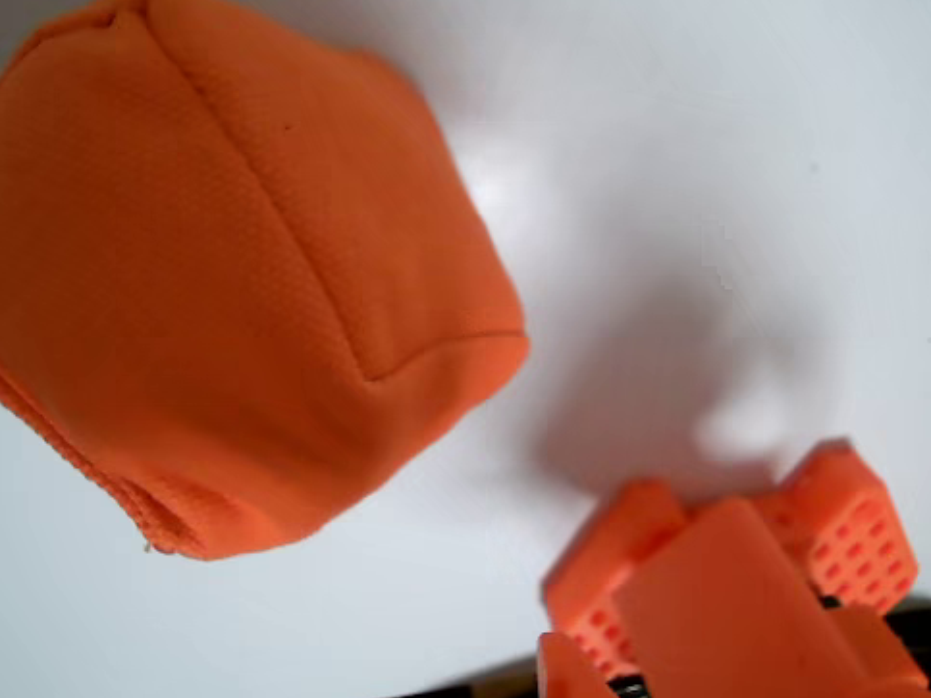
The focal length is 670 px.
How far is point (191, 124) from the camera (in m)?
0.073
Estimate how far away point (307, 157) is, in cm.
7.8
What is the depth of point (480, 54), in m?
0.117
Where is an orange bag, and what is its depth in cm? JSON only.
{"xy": [205, 249], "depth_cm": 7.2}
